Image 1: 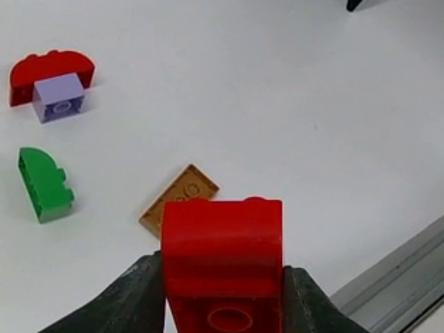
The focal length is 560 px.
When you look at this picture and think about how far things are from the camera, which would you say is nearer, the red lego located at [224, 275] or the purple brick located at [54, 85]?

The nearer one is the red lego.

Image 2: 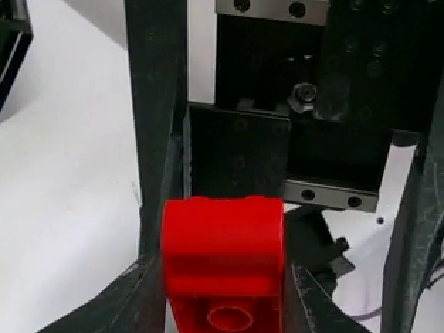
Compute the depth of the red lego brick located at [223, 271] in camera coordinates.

About 5.8 inches from the camera.

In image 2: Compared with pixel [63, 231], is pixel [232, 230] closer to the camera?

yes

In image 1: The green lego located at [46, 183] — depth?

Approximately 15.0 inches.

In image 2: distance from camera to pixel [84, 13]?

34.2 inches, roughly.

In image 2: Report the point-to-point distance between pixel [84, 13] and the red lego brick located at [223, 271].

Looks like 31.2 inches.

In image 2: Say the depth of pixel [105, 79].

I'd estimate 29.6 inches.

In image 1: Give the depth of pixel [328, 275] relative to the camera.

18.5 inches or so.

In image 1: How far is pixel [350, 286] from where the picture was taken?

Estimated at 18.8 inches.

